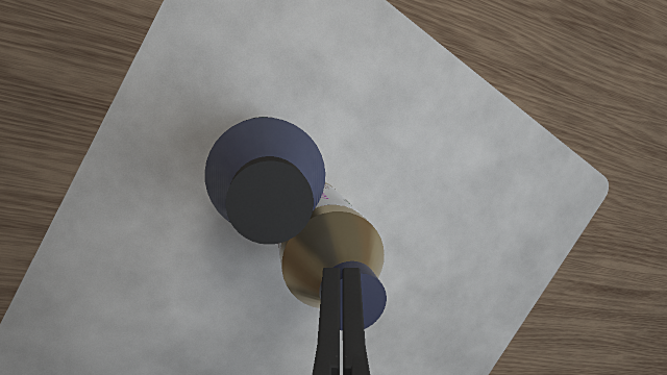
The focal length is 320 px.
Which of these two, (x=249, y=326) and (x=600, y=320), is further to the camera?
(x=600, y=320)

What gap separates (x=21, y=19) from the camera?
0.692 ft

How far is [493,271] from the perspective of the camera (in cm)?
34.5

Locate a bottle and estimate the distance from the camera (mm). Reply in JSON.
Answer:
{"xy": [335, 248], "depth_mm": 164}

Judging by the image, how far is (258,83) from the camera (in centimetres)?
25.1

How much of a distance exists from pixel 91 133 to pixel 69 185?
0.043m

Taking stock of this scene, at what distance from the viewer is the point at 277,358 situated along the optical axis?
0.309 m

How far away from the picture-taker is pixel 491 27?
11.21 inches

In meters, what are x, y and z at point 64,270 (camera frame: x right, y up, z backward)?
(-0.212, -0.065, -0.249)

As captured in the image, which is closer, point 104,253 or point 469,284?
point 104,253

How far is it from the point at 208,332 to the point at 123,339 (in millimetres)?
69

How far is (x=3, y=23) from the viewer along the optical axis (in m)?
0.209

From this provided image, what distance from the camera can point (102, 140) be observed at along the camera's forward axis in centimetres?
23.6

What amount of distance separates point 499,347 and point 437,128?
272 mm

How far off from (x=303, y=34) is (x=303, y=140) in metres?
0.142

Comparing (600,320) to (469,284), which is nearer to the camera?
(469,284)

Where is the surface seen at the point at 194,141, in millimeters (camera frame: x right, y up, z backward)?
(-110, 37, -250)

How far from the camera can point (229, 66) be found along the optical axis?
244 mm
